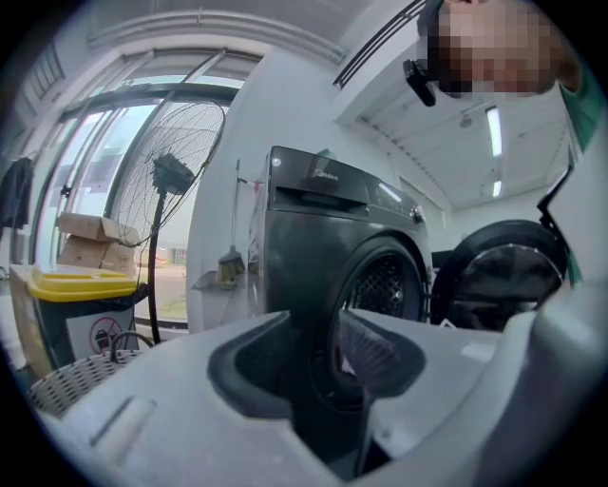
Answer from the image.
Please tell me the depth of the washer at column 305, row 228 as seen from the camera. [m]

0.211 m

If I'm looking through this camera, how far away is the surface at column 199, row 181 (m)?

0.753 m

camera to the surface at column 420, row 161 longer than camera to the surface at column 197, row 151?

Yep

How much distance separates the camera from the surface at column 196, row 150 (m)?

0.706 m

Roughly how far is the washer at column 305, row 228 from the surface at column 290, row 277 in the actual scene (m)?

0.074 m

Depth of the surface at column 226, row 269 from the viewer (m)?

0.614 m

I'm trying to tell which is farther from the camera, the surface at column 290, row 277 or the surface at column 288, row 114.

The surface at column 288, row 114

